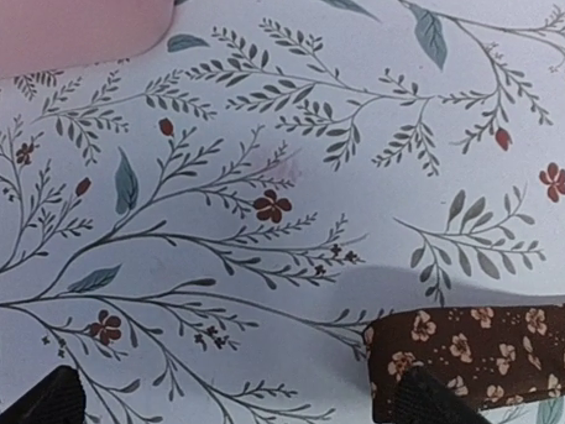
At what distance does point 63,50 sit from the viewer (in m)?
0.18

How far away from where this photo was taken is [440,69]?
0.18 m

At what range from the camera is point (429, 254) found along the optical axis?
0.16 meters

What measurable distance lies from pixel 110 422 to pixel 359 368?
0.11 meters

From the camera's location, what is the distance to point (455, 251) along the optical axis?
162 mm

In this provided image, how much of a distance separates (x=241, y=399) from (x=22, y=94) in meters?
0.20

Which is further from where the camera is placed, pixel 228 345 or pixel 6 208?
pixel 6 208

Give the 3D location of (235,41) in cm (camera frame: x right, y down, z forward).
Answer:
(-2.2, -8.5, 19.7)

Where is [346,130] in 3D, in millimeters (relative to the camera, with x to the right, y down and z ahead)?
(28, -35, 179)

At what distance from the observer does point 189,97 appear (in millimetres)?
192

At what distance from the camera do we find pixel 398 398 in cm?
10.0

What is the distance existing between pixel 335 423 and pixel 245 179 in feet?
0.35

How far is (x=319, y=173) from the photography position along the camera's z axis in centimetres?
17.6

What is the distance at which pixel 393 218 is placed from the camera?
16.8cm

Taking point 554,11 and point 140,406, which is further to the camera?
point 554,11

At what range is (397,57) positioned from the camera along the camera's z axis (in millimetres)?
185

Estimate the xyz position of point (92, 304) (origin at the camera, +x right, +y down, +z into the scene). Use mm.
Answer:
(-84, 43, 173)

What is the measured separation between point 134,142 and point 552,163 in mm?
195

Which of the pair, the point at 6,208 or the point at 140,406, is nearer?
the point at 140,406

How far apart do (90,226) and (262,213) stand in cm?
8.1

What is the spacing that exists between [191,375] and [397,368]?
0.08 meters
